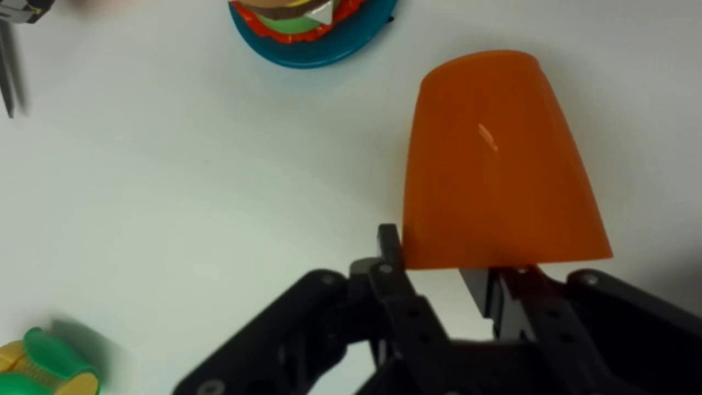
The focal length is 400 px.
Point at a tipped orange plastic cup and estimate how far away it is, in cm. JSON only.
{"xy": [499, 164], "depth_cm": 13.7}
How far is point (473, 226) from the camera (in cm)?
13.4
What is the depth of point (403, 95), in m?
0.21
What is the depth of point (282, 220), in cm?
22.7
